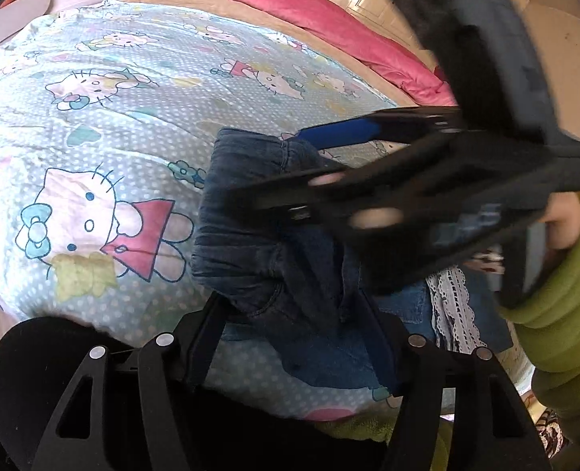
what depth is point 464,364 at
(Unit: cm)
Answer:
Looks like 5.9 cm.
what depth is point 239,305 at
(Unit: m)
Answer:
I'd say 0.094 m.
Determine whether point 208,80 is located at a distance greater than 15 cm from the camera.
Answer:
Yes
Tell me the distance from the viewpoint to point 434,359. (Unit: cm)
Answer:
The camera is 6.0 cm from point 434,359.
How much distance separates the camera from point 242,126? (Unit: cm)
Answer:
20.3 cm.
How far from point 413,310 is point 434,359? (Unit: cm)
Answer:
Best guess: 10.3 cm.
